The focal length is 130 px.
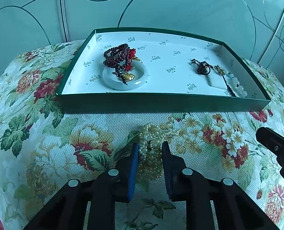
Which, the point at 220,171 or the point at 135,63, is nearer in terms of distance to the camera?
the point at 220,171

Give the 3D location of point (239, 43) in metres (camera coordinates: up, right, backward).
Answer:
(0.247, 0.328, -0.318)

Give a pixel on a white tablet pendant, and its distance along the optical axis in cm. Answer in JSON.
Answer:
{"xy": [217, 81], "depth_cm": 20.7}

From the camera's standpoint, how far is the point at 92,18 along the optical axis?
0.888 feet

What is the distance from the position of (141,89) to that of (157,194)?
13.4cm

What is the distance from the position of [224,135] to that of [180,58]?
171 mm

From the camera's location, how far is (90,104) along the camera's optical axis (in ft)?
0.456

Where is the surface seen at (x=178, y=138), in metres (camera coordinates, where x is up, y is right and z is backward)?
(-0.027, 0.041, -0.146)

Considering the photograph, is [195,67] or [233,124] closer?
[233,124]

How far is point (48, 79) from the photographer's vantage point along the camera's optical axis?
0.190 m

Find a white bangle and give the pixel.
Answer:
(107,77)

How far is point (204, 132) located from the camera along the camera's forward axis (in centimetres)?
15.1

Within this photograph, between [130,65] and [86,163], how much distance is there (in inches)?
6.15

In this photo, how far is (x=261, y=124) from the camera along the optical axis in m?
0.166

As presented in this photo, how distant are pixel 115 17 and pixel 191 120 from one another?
1.046 feet

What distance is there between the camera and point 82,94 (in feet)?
0.412

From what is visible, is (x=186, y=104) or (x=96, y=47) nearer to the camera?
(x=186, y=104)

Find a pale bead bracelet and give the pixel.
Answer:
(238, 84)

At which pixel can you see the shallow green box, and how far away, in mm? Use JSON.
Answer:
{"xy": [162, 103], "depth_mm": 146}

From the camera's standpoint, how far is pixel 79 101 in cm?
13.4

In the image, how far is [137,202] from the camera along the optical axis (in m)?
0.104
